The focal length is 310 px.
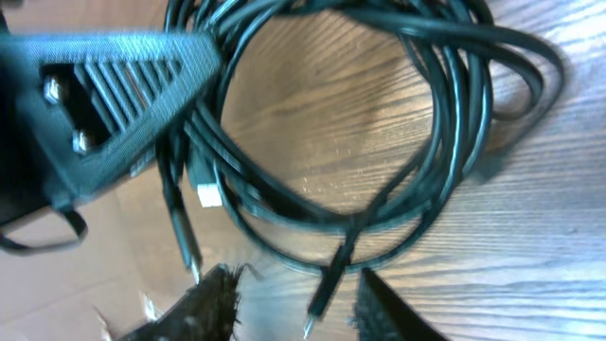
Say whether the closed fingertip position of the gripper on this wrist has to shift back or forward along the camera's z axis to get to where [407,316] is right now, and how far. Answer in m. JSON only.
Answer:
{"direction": "back", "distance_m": 0.032}

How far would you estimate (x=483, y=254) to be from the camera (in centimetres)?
21.8

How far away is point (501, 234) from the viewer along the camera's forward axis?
0.680 ft

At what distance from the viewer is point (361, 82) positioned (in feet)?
0.83

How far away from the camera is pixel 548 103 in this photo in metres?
0.17

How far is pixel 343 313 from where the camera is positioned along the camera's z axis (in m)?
0.33

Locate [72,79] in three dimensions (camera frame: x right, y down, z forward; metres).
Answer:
(-0.086, -0.034, 0.115)

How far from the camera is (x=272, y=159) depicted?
1.147 ft

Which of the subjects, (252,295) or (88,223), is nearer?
(252,295)

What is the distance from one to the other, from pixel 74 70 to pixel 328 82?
19.8cm

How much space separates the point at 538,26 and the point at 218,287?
0.21 meters

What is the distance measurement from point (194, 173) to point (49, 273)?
2.628 feet

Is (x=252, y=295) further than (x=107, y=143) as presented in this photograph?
Yes

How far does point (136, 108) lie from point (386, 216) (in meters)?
0.11

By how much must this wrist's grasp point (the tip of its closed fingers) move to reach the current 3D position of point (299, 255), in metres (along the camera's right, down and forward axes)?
(-0.001, 0.065, 0.261)

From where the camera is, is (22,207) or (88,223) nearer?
(22,207)

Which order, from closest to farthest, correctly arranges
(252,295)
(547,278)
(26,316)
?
(547,278)
(252,295)
(26,316)

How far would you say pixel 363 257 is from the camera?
0.29 meters

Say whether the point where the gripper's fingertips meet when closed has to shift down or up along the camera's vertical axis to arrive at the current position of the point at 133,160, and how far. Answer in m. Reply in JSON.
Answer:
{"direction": "up", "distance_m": 0.038}

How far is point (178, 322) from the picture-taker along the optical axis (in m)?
0.06

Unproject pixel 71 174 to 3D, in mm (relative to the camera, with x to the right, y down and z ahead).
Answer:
(-88, 2, 116)

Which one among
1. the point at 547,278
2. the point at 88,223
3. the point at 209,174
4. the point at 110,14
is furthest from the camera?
the point at 88,223

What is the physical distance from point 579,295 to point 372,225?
0.516 ft

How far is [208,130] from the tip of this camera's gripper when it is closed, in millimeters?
73

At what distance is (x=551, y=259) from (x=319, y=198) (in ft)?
0.61

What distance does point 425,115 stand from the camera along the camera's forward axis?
0.22 m

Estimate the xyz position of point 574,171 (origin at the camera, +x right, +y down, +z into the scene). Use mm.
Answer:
(157, 2, 174)
